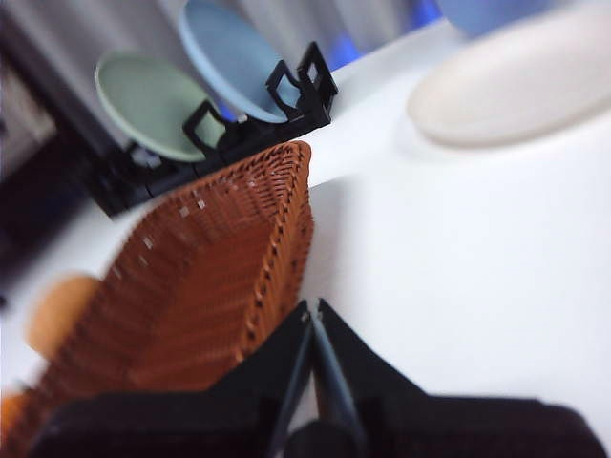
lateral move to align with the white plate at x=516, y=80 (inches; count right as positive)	7.5
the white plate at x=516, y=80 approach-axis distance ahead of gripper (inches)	12.2
